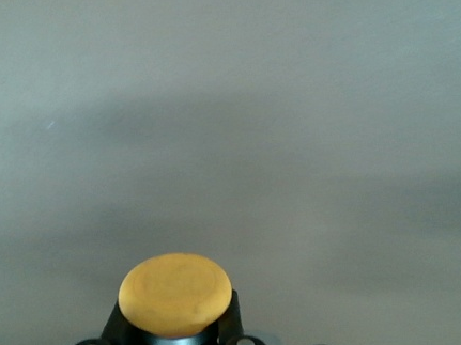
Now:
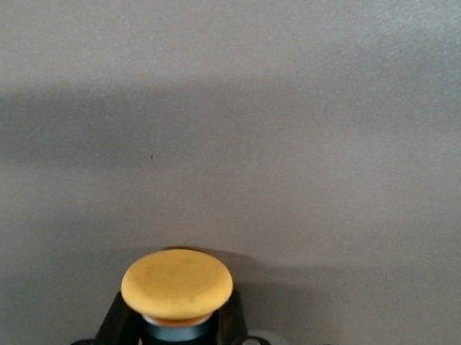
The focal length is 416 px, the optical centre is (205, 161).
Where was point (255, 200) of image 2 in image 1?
[100, 273]
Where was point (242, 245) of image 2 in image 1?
[97, 293]
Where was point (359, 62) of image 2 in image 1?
[134, 215]
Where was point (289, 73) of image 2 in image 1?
[106, 219]
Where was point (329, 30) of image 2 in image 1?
[120, 202]
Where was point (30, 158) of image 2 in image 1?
[0, 254]
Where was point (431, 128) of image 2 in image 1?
[167, 243]
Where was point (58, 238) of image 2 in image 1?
[15, 291]
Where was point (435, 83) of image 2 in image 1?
[165, 224]
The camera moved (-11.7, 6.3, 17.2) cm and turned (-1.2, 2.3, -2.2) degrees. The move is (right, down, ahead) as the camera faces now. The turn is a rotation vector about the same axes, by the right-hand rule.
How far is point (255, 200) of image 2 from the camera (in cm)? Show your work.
Match in image 1: (100, 273)
Lens distortion: small
Corrected for the turn = (100, 273) rotated by (1.2, -2.3, 2.2) degrees = (79, 260)
Shift in x = 79 - 255 = -176 px
Pixels from centre = 79 - 205 = -126 px
Depth = (focal length × move right - pixels from centre × move ahead) / shift = (416 × (-11.7) - (-126) × 17.2) / (-176) = (-4867.2 - (-2167.2)) / (-176) = -2700 / (-176) = 15.3 cm
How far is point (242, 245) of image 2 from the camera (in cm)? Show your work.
Match in image 1: (97, 293)
Lens distortion: small
Corrected for the turn = (97, 293) rotated by (1.2, -2.3, 2.2) degrees = (75, 280)
Shift in x = 75 - 242 = -167 px
Pixels from centre = 75 - 205 = -130 px
Depth = (focal length × move right - pixels from centre × move ahead) / shift = (416 × (-11.7) - (-130) × 17.2) / (-167) = (-4867.2 - (-2236)) / (-167) = -2631.2 / (-167) = 15.8 cm
